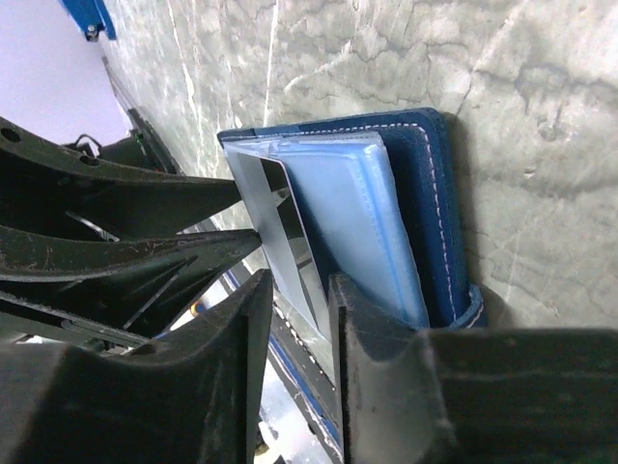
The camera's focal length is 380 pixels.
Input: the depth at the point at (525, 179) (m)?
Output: Roughly 0.072 meters from the viewpoint.
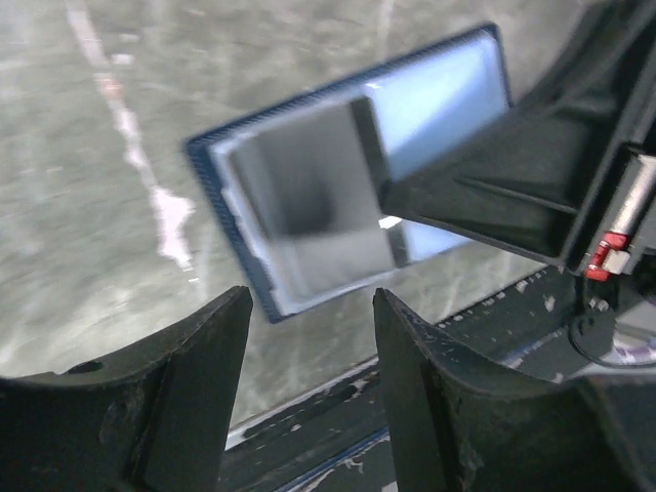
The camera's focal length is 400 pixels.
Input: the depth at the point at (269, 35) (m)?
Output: Roughly 0.179 meters from the viewpoint.
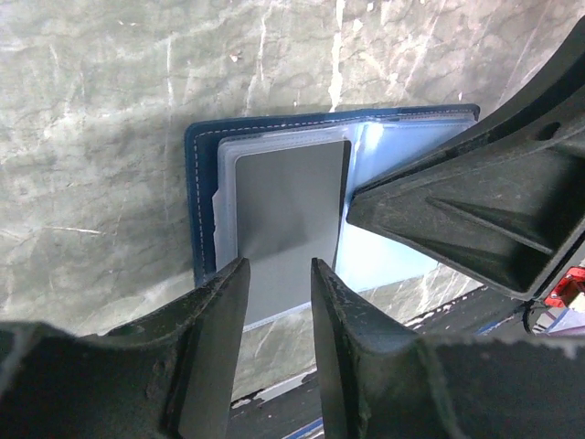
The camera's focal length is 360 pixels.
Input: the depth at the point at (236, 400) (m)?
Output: Roughly 0.074 meters from the viewpoint.
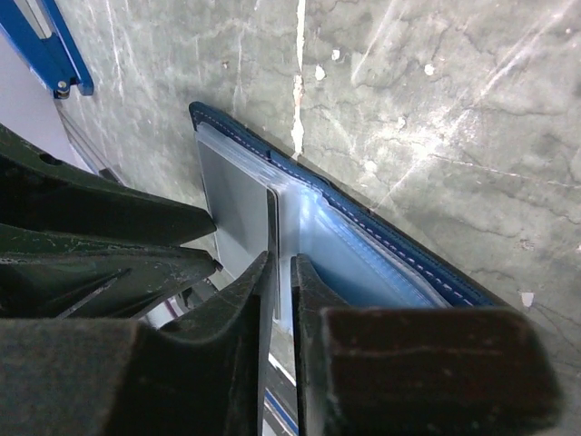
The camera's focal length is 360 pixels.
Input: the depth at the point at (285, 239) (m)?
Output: Roughly 0.144 meters from the viewpoint.
